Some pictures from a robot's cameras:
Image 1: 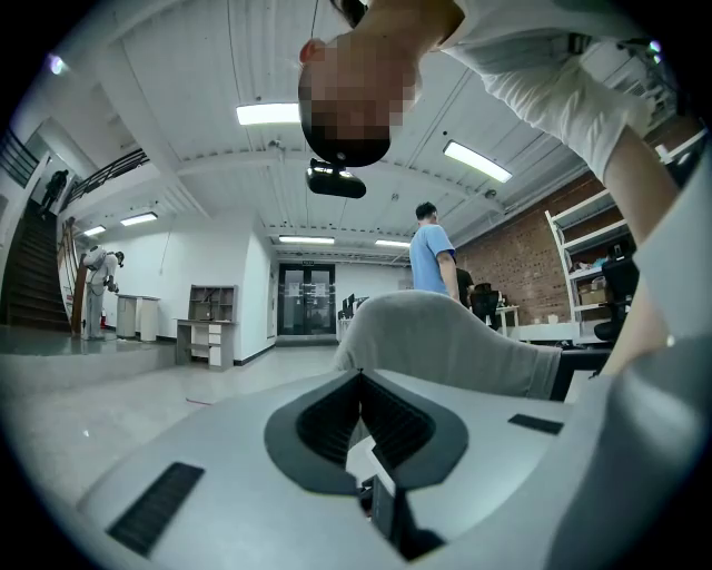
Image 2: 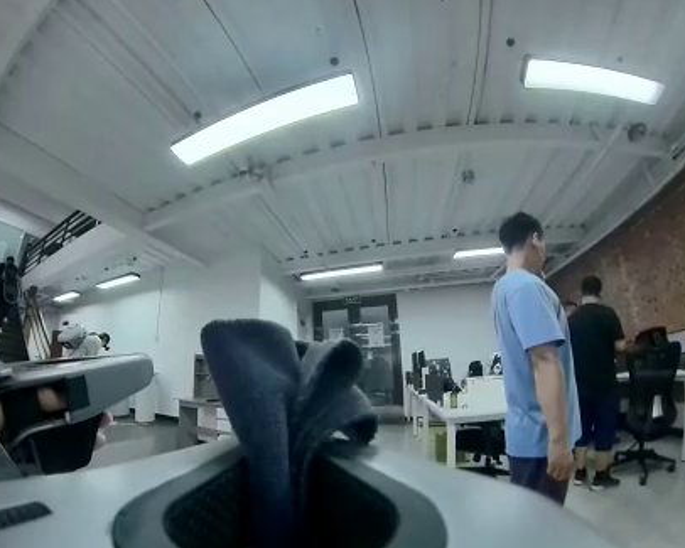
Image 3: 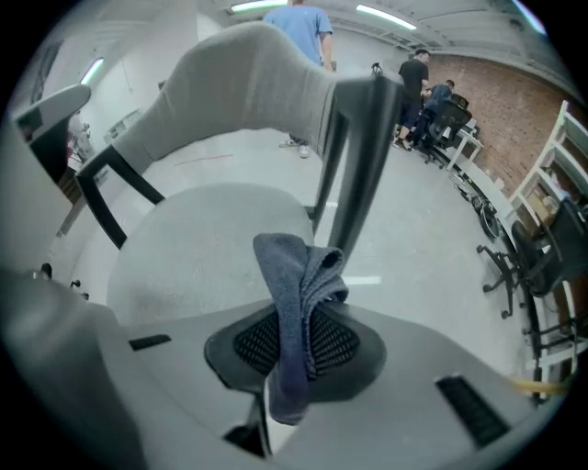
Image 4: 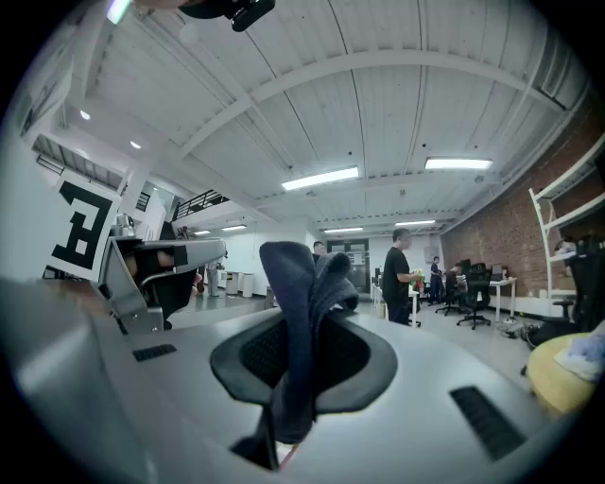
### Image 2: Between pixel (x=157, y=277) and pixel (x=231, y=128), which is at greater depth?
That would be pixel (x=157, y=277).

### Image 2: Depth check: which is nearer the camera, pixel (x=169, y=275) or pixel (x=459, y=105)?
Pixel (x=459, y=105) is nearer.

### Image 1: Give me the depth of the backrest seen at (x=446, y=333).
The depth is 1.1ft.

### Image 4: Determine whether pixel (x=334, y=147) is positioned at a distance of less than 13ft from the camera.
yes

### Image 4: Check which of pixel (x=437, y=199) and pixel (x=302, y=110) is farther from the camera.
Farther: pixel (x=437, y=199)

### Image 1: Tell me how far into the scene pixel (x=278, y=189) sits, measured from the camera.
Looks like 8.1ft.

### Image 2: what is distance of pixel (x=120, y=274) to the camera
Its depth is about 11.8ft.

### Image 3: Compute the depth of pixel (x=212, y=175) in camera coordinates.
Looks like 3.7ft.

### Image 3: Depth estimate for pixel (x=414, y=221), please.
2.6ft, roughly.

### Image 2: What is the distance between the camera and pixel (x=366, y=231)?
Approximately 11.7ft.

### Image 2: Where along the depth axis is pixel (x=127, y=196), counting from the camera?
It's 6.9ft away.

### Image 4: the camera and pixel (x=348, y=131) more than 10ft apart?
no

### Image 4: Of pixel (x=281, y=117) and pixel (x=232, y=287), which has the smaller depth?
Going with pixel (x=281, y=117).

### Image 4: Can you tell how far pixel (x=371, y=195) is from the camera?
Looks like 10.2ft.

